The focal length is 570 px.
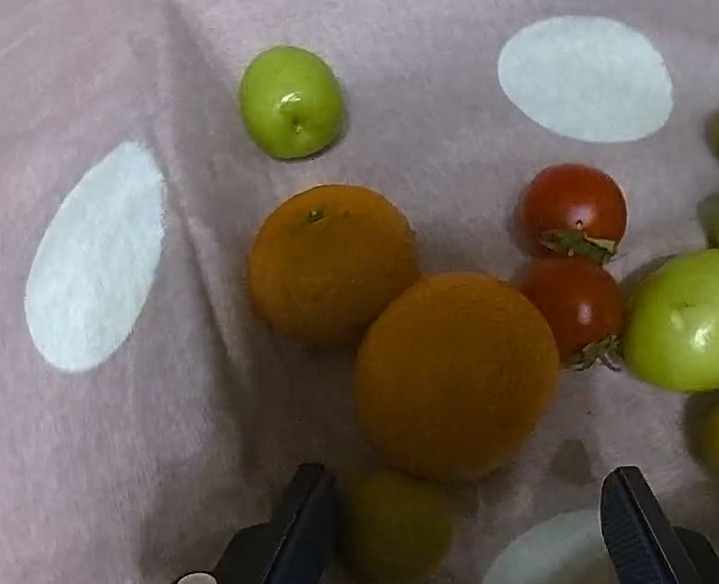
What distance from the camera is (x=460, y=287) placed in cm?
11.9

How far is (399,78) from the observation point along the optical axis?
0.206 m

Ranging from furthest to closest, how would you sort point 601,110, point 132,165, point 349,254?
point 601,110
point 132,165
point 349,254

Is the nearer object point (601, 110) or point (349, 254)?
point (349, 254)

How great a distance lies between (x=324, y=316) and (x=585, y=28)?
16.6 cm

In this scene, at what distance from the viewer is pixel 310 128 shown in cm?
17.7

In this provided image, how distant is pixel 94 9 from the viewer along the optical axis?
270 millimetres

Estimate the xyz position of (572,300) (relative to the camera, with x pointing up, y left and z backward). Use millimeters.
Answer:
(-2, -50, -129)

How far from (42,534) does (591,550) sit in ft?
0.488

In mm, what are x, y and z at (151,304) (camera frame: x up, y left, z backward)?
(-2, 55, -143)

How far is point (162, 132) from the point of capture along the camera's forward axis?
166 mm

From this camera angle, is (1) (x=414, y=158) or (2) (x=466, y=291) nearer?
(2) (x=466, y=291)

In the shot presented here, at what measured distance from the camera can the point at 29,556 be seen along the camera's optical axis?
0.434ft

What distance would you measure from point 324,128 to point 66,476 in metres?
0.131

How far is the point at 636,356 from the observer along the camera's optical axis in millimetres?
124

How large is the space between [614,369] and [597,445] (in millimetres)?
22

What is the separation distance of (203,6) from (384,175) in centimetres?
11.1

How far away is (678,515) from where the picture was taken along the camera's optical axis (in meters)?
0.119

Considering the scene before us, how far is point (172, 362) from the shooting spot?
0.433ft

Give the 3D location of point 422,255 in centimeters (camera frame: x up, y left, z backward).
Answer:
(1.1, -1.8, -16.7)

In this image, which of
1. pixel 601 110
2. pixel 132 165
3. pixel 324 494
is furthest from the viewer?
pixel 601 110

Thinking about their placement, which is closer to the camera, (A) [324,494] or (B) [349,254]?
(A) [324,494]

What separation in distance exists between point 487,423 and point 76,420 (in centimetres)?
11.3
